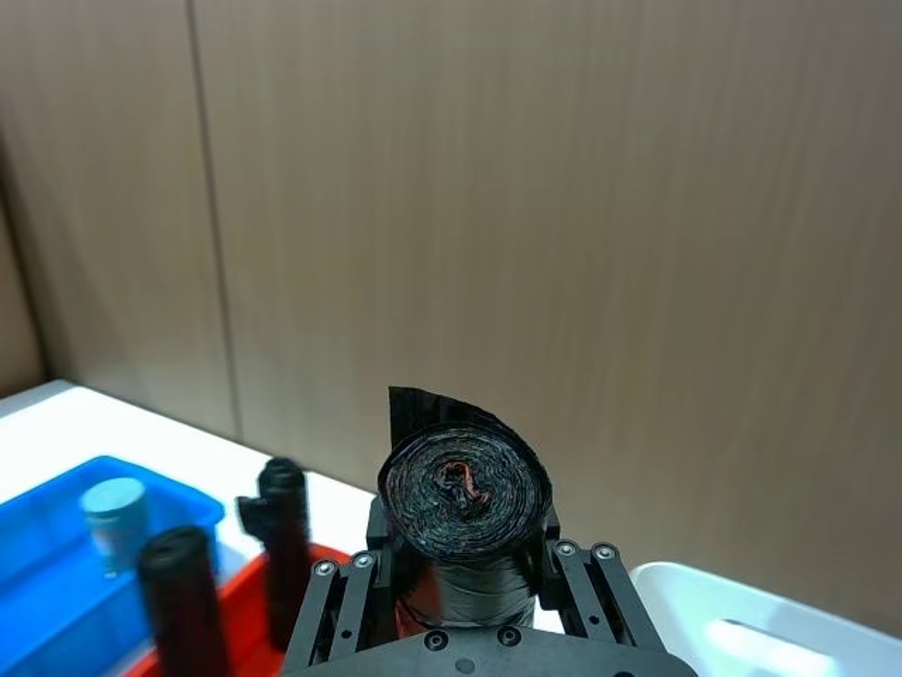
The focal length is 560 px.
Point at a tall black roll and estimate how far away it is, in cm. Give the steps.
Pixel: (465, 487)
Endpoints: (385, 507), (547, 507)
Size in pixels = 547 - 385 = 162 px
True size ≈ 3.7 cm
Distance from the camera = focal length * true size / size in pixels = 560 * 3.7 / 162 = 12.8 cm
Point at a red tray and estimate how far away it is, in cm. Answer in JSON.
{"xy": [243, 595], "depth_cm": 42.0}
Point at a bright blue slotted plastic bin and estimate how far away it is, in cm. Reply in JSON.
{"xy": [71, 621], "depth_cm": 38.0}
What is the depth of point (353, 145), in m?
0.51
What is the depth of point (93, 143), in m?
0.66
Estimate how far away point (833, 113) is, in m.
0.34
